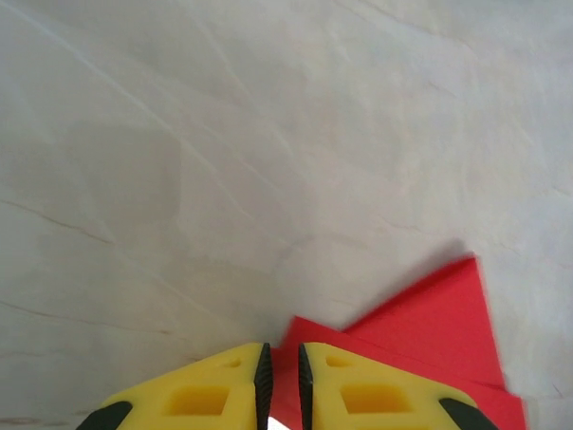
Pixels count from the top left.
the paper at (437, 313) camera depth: 11.6 centimetres.
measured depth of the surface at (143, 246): 7.9 centimetres.
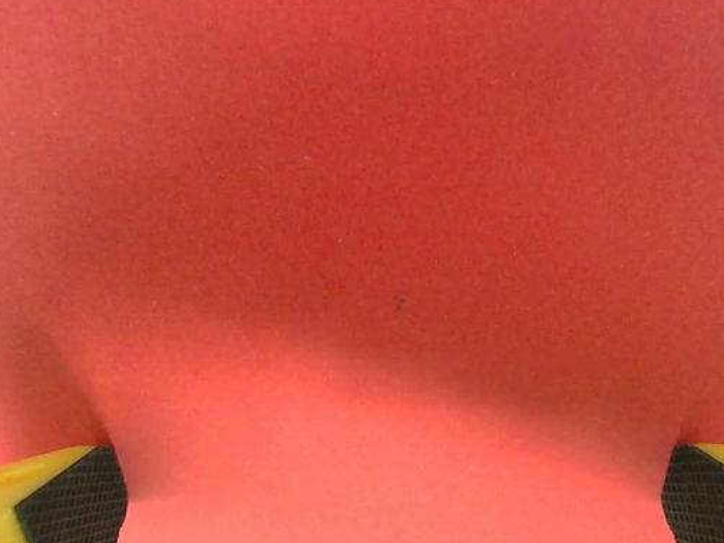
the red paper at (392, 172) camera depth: 7.0 centimetres.
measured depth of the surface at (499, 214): 7.2 centimetres.
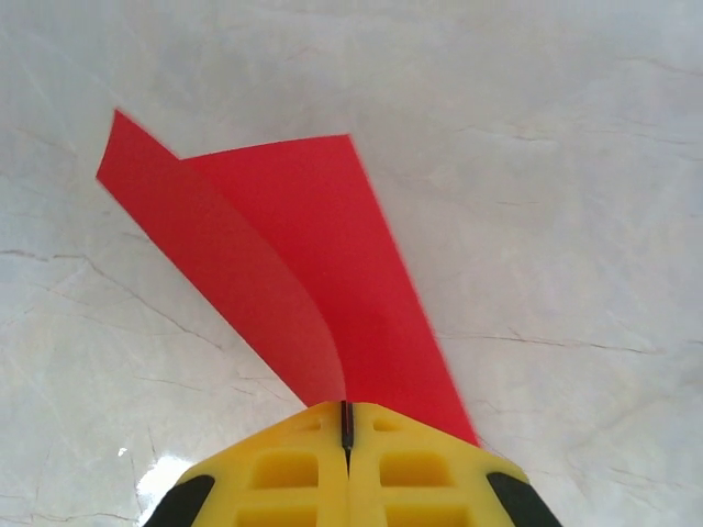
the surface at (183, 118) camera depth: 15.9 centimetres.
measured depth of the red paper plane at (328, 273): 16.2 centimetres.
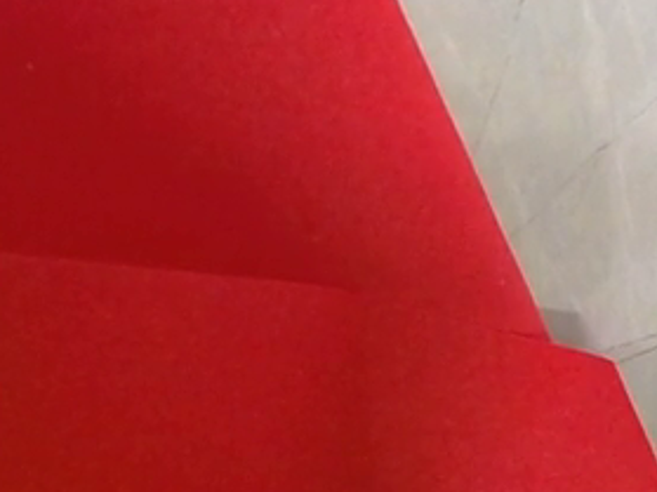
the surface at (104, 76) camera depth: 6.7 centimetres.
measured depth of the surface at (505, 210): 8.9 centimetres.
